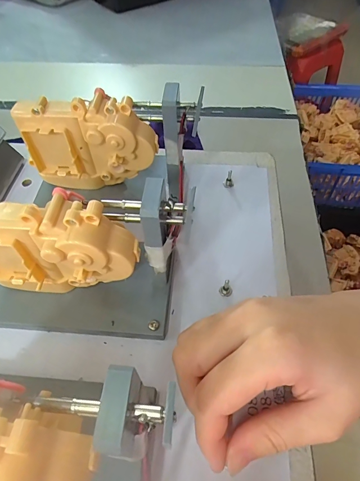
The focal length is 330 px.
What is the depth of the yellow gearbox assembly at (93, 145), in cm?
24.5
